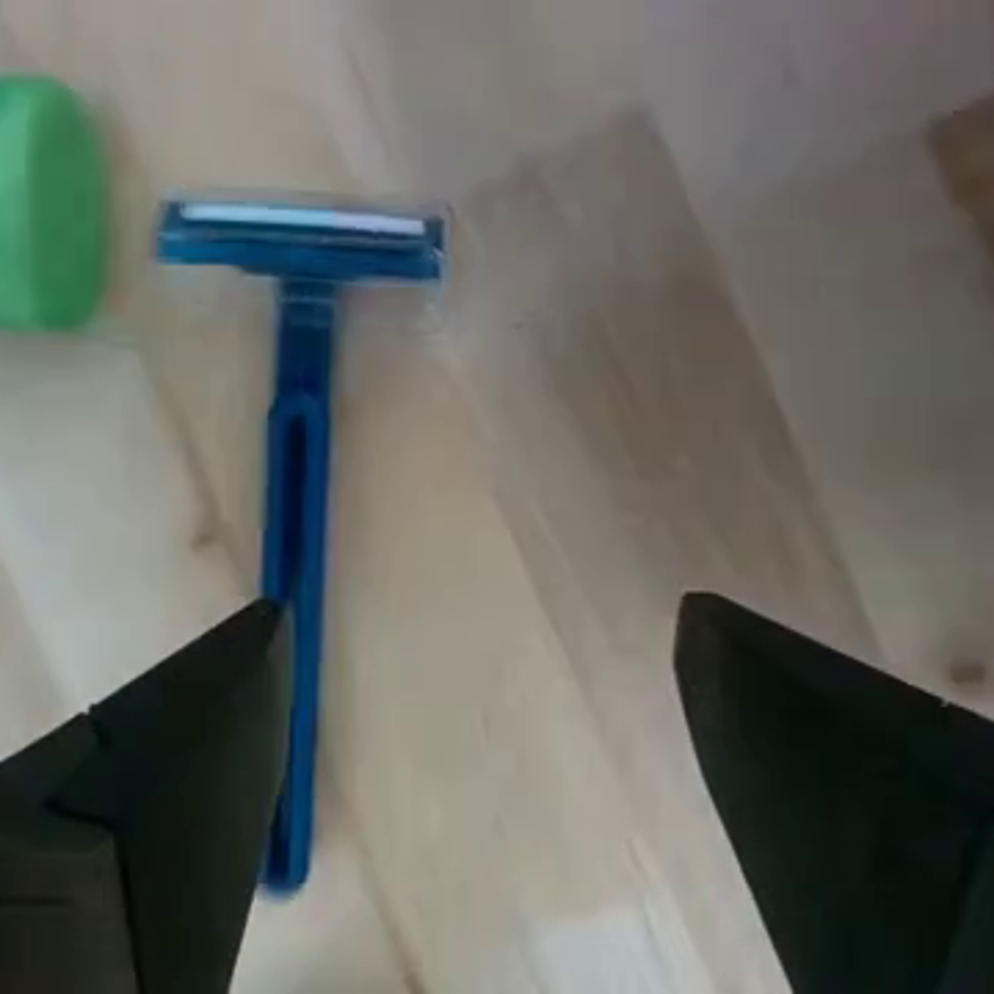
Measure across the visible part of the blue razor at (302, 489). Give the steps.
Real size ≈ 11.4 cm
Edge pixels: (302, 200), (302, 884)
Size in the image = 884 - 200 = 684 px
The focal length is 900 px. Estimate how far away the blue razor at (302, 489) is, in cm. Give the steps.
Depth = focal length × real size / size in the image = 900 × 11.4 / 684 = 15.0 cm
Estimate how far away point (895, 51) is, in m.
0.118
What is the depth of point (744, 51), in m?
0.123
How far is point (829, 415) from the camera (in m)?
0.128
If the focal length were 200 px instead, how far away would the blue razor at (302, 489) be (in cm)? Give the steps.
Depth = focal length × real size / size in the image = 200 × 11.4 / 684 = 3.3 cm
